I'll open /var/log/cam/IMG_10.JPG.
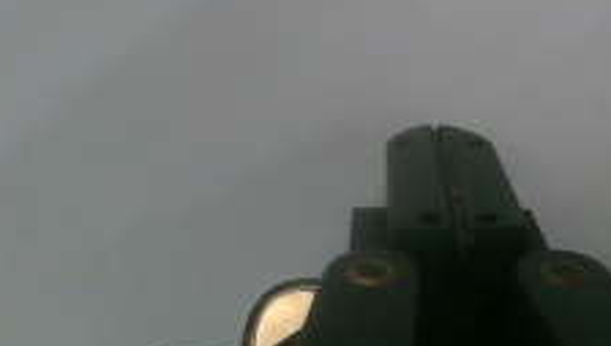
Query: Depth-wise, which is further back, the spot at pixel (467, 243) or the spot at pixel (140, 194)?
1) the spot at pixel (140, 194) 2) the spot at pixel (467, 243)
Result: 1
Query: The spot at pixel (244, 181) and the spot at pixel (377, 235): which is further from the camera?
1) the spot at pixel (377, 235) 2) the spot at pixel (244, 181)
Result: 2
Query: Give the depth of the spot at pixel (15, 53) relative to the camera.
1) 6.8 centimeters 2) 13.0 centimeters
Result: 2
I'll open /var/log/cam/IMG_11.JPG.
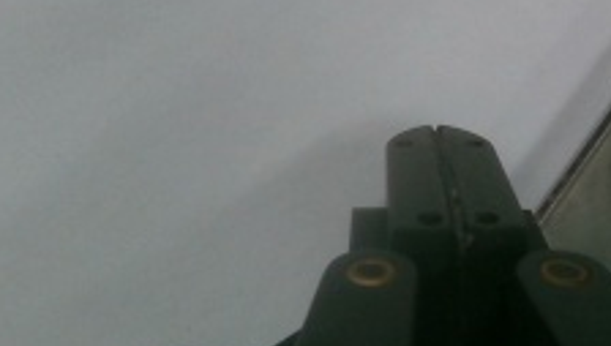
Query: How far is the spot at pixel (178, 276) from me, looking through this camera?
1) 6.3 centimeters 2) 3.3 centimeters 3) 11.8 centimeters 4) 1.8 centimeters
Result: 3
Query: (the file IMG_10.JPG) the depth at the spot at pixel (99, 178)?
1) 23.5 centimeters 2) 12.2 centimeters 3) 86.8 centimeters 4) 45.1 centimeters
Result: 2
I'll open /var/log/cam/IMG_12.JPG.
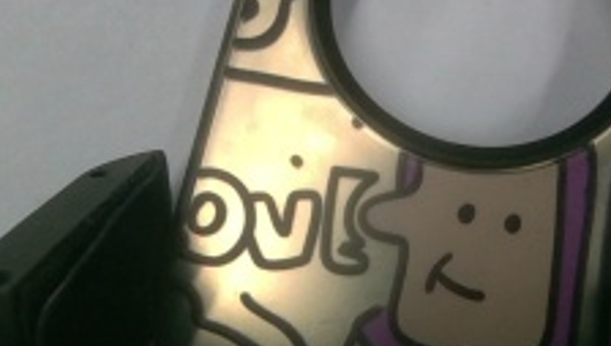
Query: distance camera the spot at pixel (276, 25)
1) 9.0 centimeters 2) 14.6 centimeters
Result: 1
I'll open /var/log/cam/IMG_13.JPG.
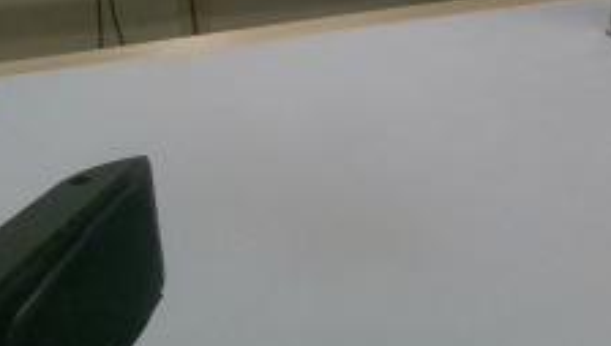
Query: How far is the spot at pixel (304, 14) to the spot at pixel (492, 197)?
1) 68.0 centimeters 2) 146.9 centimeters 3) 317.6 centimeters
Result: 2
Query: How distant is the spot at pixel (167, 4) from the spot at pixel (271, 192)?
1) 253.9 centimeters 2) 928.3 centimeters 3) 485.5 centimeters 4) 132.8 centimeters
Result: 4
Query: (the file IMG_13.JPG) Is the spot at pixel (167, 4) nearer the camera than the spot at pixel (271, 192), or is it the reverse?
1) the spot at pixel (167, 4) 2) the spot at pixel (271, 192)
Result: 2
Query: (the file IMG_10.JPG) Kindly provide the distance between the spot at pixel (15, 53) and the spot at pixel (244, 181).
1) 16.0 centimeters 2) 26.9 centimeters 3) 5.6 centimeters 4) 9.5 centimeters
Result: 3
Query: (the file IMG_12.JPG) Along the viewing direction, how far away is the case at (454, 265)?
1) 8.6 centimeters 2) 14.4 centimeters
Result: 1
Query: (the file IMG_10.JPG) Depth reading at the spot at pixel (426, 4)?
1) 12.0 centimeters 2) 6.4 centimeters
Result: 1
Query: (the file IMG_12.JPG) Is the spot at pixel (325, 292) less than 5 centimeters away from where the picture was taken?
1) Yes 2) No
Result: 2
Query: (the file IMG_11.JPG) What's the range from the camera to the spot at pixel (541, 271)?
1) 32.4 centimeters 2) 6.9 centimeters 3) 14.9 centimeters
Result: 2
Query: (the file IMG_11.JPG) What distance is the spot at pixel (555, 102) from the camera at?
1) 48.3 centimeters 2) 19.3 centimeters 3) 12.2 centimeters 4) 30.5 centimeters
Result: 3
